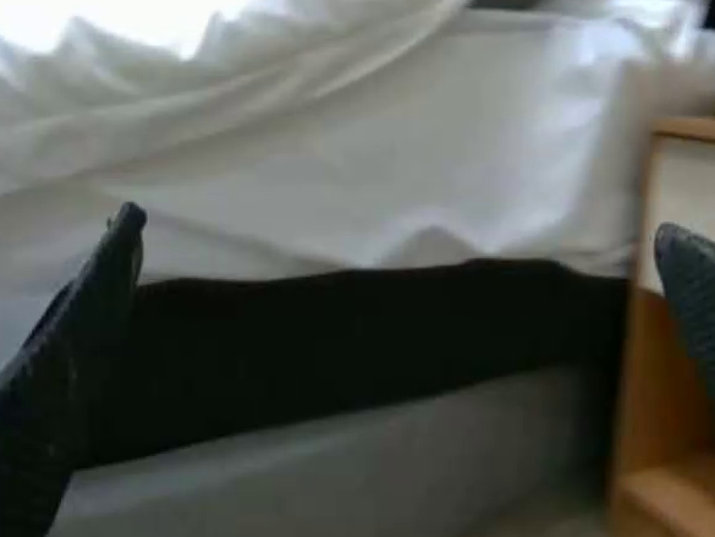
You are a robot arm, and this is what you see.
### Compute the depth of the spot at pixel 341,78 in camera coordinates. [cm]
52.6cm, roughly.

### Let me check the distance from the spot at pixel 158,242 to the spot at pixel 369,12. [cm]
Best guess: 23.5cm.

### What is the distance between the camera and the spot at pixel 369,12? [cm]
Its depth is about 52.0cm.

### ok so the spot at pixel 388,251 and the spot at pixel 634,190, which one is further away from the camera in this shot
The spot at pixel 634,190 lies farther out.

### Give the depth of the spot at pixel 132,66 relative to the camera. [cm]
It's 43.6cm away.

